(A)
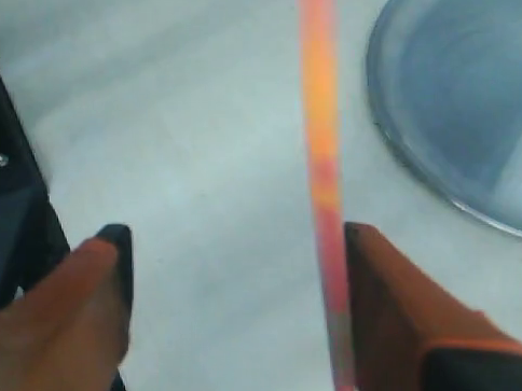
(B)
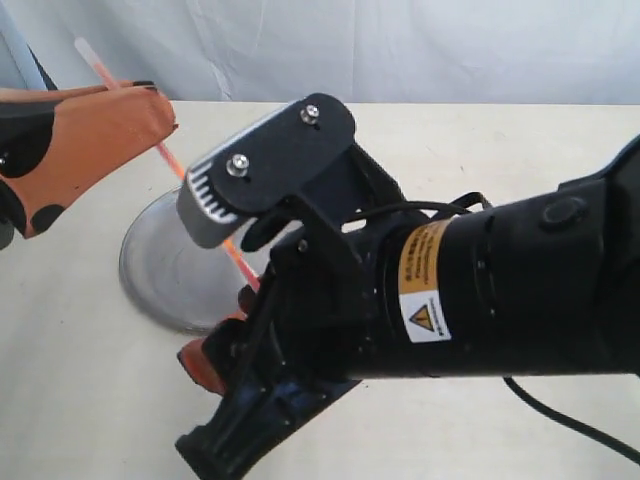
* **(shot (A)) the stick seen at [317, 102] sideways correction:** Right: 6.4 cm
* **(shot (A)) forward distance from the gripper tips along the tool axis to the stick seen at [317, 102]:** 29.3 cm
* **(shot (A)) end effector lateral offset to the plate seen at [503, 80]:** Right: 19.8 cm
